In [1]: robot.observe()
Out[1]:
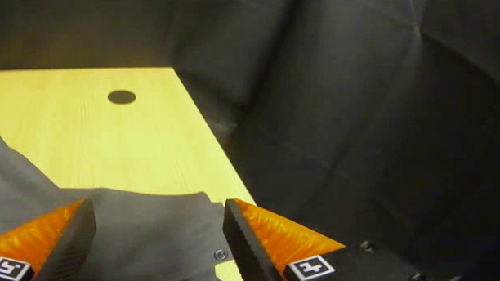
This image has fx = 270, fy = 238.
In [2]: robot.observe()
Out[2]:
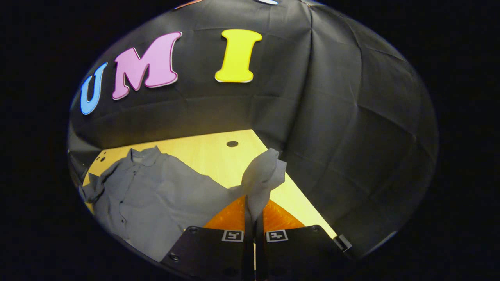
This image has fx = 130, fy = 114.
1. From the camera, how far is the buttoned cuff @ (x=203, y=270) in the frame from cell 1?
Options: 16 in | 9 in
9 in
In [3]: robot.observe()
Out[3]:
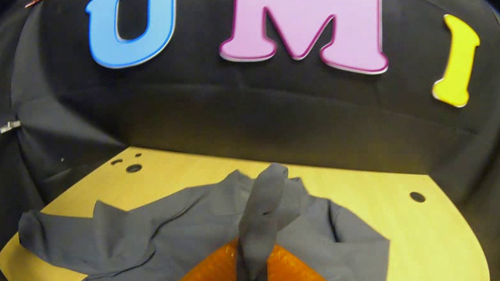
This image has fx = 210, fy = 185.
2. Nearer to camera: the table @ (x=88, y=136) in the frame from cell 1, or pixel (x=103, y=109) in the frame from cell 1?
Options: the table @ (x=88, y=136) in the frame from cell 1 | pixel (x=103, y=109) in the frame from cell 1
the table @ (x=88, y=136) in the frame from cell 1
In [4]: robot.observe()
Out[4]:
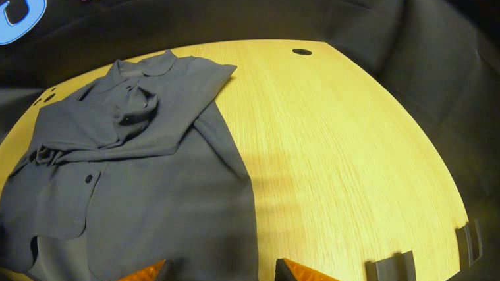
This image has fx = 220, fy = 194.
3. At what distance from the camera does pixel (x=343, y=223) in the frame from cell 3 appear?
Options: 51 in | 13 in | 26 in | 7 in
13 in
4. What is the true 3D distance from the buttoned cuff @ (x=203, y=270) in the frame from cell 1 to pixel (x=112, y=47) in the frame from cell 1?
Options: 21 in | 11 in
21 in
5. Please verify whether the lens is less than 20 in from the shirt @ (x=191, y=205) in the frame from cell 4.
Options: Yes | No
Yes
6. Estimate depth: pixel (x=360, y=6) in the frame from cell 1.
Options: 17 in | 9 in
17 in
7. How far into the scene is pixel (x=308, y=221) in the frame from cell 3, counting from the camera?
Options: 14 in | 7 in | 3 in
14 in
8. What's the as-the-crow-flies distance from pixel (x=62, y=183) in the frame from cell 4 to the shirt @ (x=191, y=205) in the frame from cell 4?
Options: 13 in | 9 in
9 in
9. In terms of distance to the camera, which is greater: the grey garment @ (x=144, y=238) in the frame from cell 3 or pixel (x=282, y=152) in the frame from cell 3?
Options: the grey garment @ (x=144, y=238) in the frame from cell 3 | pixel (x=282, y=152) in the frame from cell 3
pixel (x=282, y=152) in the frame from cell 3
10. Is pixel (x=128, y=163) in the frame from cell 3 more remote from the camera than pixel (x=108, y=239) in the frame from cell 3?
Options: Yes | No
Yes
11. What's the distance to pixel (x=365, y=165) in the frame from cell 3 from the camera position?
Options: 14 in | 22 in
22 in
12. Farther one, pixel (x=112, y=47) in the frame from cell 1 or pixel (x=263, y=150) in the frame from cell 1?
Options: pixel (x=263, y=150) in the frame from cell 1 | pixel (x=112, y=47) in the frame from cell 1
pixel (x=263, y=150) in the frame from cell 1
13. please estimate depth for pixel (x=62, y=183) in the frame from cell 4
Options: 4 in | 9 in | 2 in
9 in
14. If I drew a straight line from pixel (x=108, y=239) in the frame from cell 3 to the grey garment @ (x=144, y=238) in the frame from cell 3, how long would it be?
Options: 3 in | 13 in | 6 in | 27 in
3 in
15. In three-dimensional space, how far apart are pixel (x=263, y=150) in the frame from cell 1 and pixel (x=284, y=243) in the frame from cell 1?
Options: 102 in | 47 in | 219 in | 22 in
22 in
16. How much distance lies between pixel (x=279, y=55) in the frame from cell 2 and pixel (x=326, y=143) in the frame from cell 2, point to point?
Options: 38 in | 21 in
21 in
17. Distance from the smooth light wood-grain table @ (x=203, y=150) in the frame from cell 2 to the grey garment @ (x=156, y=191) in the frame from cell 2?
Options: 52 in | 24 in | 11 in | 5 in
11 in
